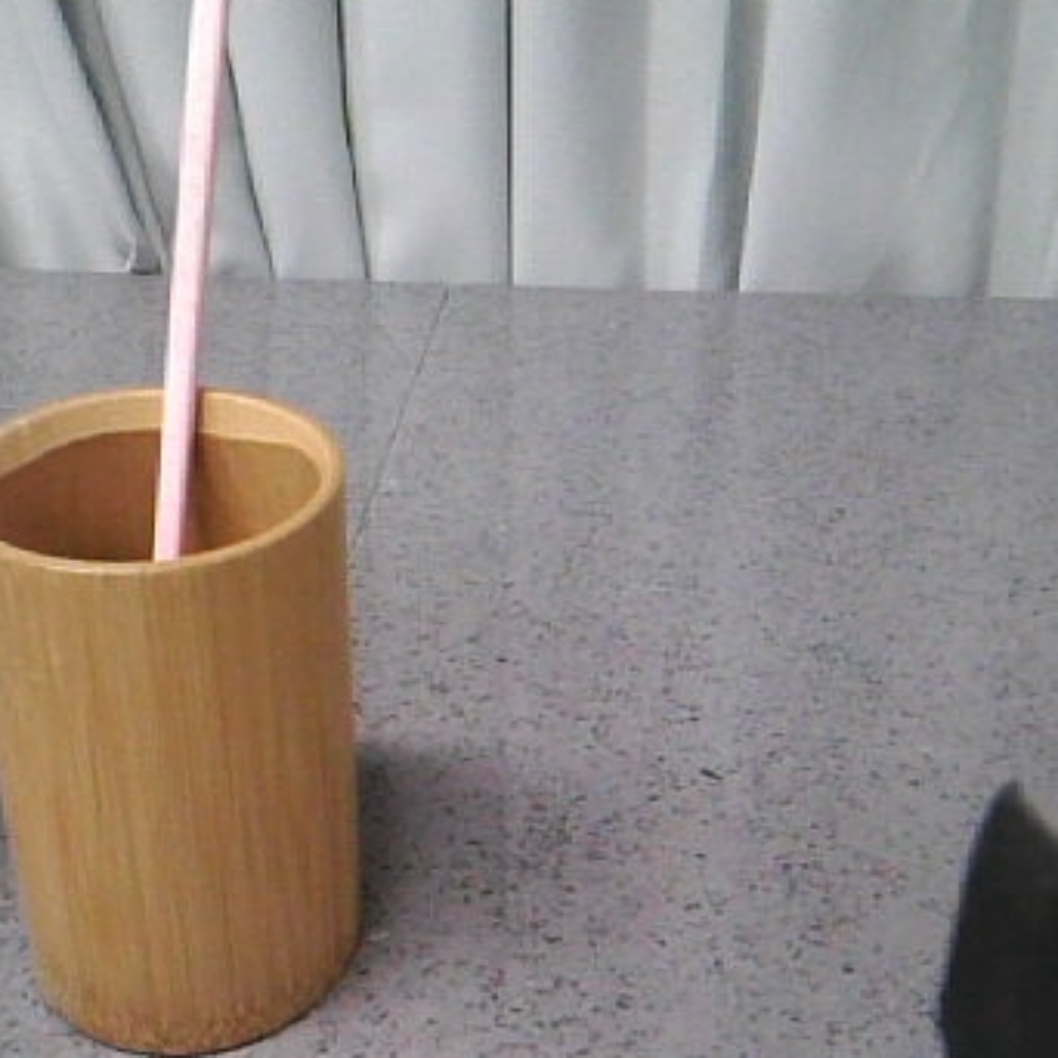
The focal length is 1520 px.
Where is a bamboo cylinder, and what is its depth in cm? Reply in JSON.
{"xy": [171, 697], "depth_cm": 29.3}
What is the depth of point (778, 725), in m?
0.443
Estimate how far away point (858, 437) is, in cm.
59.4
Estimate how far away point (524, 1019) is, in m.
0.353
